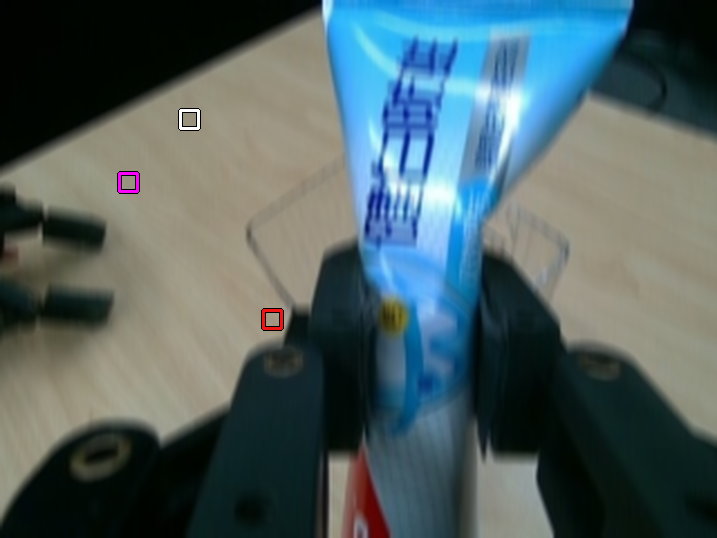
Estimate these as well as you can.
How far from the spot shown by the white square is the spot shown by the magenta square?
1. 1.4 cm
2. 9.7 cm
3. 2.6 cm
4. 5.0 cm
2
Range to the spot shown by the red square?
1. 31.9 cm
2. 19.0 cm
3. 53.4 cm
1
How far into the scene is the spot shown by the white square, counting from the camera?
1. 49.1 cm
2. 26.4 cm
1
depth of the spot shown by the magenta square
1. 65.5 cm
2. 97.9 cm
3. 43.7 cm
3
